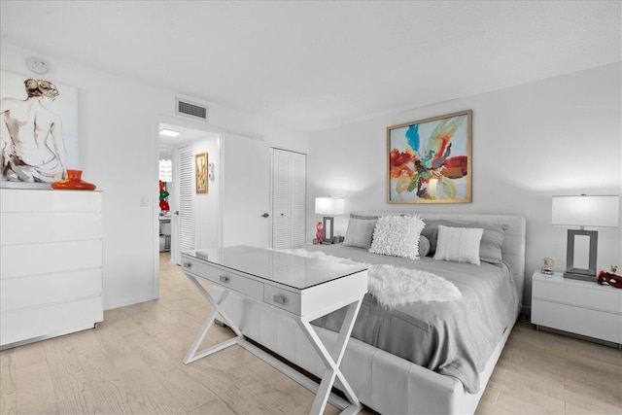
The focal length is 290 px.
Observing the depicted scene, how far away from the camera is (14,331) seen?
7.20ft

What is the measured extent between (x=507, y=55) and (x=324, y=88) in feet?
5.73

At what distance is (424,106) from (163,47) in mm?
2973

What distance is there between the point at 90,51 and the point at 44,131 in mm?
826

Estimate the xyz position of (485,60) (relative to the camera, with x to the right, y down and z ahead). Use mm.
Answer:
(1556, -1309, 2594)

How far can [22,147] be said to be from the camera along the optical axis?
249 cm

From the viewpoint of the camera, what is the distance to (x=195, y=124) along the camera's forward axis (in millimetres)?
3689

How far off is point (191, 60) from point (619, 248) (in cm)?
421

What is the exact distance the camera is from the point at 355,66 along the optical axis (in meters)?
2.77

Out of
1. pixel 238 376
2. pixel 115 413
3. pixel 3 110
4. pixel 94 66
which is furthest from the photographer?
pixel 94 66

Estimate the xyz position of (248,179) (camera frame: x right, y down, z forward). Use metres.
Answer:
(-0.91, -0.41, 4.21)

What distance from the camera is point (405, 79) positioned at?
9.89 ft

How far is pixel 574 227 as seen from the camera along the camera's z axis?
2740mm

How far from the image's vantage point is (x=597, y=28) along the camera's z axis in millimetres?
2119

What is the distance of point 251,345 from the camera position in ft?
7.37

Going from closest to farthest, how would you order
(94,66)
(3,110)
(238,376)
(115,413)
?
(115,413)
(238,376)
(3,110)
(94,66)

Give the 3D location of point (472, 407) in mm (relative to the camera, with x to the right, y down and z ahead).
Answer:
(810, 1002, 1455)

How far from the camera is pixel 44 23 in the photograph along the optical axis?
219cm

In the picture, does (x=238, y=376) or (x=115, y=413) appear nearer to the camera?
(x=115, y=413)

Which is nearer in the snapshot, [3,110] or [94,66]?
[3,110]

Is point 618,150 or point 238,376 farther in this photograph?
point 618,150

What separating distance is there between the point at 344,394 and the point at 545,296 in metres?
2.06

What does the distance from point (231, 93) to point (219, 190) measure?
4.23ft
